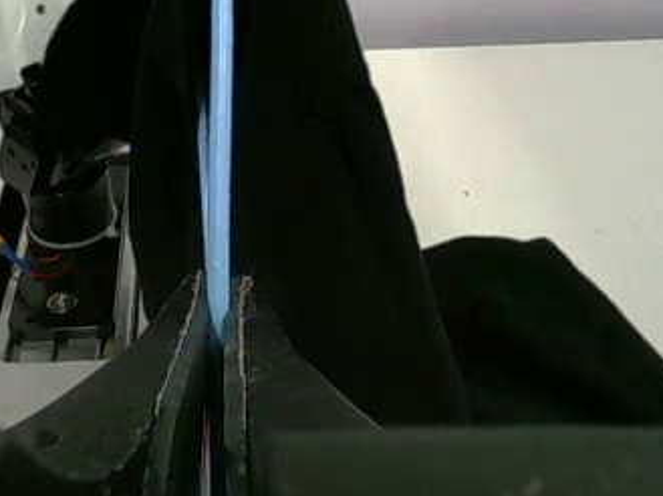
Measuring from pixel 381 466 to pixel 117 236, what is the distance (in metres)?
0.56

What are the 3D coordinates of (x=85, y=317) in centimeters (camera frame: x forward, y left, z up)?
(51.4, 16.3, -4.6)

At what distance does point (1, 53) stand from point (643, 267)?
46.1cm

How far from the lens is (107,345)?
20.08 inches

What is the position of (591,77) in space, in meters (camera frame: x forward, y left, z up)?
(0.797, -0.255, 0.169)

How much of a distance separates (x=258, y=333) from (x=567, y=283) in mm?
412

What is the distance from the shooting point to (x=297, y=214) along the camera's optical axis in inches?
7.82

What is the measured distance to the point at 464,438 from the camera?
36mm

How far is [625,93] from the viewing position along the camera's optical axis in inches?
30.48

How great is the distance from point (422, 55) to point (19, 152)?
18.34 inches

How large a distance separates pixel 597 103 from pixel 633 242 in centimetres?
20.1

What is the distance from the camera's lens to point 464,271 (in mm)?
506

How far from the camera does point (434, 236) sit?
60.1 cm

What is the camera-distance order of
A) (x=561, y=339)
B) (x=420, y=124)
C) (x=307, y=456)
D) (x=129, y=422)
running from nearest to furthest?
(x=307, y=456) → (x=129, y=422) → (x=561, y=339) → (x=420, y=124)

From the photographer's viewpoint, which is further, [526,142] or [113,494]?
[526,142]

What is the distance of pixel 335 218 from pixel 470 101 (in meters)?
0.58

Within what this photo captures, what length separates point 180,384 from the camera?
3.66 inches

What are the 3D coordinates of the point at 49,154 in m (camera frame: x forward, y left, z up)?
(0.481, 0.178, 0.059)

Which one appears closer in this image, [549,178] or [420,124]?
[549,178]

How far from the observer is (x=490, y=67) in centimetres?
80.5

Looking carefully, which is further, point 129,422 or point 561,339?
point 561,339

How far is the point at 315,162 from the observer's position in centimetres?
19.6

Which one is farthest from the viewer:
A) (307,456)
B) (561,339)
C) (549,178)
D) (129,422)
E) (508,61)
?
(508,61)
